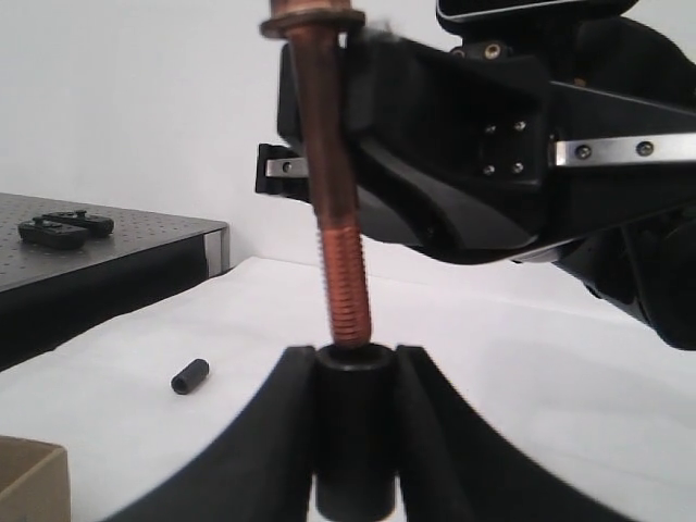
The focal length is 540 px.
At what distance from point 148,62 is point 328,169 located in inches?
32.57

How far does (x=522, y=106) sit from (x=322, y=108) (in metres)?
0.066

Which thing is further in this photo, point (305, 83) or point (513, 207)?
point (513, 207)

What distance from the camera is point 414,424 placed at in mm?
88

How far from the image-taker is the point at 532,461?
7.2 centimetres

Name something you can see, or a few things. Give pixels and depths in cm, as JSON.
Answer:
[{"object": "bolt", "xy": [332, 185], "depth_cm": 10.3}, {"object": "loose black sleeve", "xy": [190, 375], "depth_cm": 44.8}]

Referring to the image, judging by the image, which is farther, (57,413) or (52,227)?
(52,227)

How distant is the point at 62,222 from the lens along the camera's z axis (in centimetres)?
68.8

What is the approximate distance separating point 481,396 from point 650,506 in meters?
0.149

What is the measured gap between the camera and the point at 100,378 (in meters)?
0.461

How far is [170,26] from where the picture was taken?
80.1 centimetres

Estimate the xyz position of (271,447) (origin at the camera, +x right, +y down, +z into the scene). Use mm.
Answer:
(-11, 30, 77)

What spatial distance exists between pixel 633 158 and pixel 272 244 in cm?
72.3

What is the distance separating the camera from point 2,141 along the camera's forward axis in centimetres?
96.9

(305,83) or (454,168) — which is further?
(454,168)

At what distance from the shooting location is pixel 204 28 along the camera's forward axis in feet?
2.571

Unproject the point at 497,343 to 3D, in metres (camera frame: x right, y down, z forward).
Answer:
(0.160, 0.113, 0.578)

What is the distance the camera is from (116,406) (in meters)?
0.422
